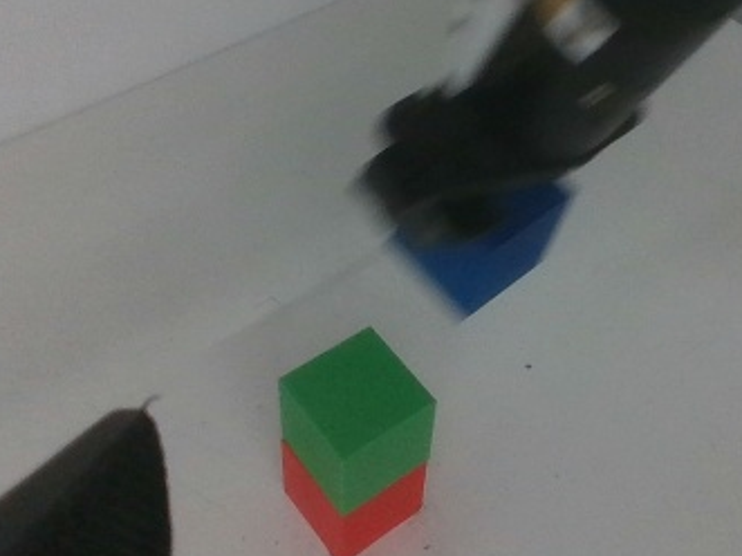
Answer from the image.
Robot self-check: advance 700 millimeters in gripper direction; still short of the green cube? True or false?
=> False
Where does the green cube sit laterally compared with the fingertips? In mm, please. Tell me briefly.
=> My estimate is 39 millimeters left.
